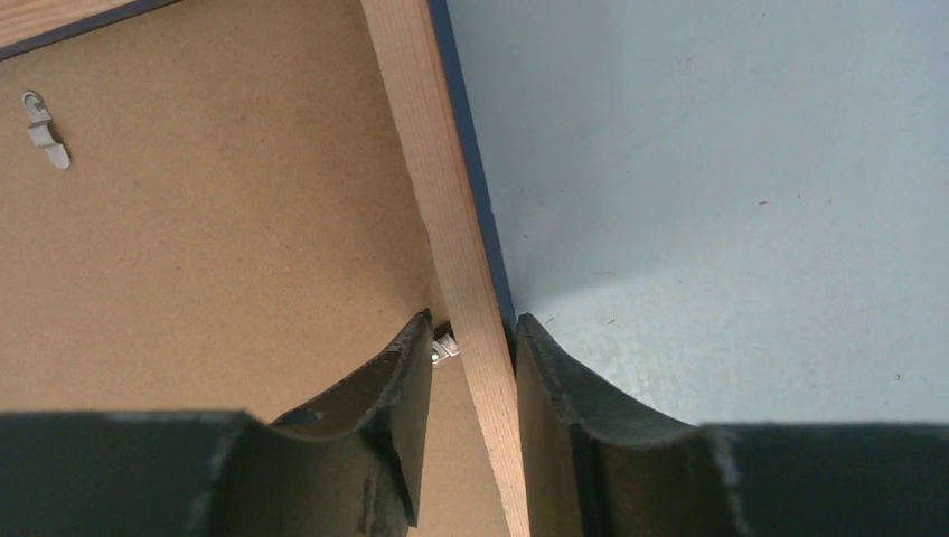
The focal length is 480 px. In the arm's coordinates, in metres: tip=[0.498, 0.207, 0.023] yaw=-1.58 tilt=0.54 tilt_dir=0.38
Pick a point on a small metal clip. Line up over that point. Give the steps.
Small metal clip: at (40, 133)
Going straight down, the gripper lands at: (473, 323)
Offset right in the picture ≈ -0.144 m
Offset up in the picture ≈ 0.053 m
Picture right, in the arm's axes = (cos(yaw), sin(yaw)) = (cos(-1.58), sin(-1.58)) = (-0.009, -1.000)
Picture up, in the arm's axes = (-sin(yaw), cos(yaw)) = (1.000, -0.009)
Move = offset right × picture right + offset up × picture up = -0.144 × (-0.009, -1.000) + 0.053 × (1.000, -0.009) = (0.054, 0.144) m
Goal = tip + move = (0.498, 0.207) + (0.054, 0.144) = (0.552, 0.351) m
Distance to move = √(0.054² + 0.144²) = 0.154 m
Lined up before moving (within 0.02 m)? 0.154 ≥ 0.02, so no
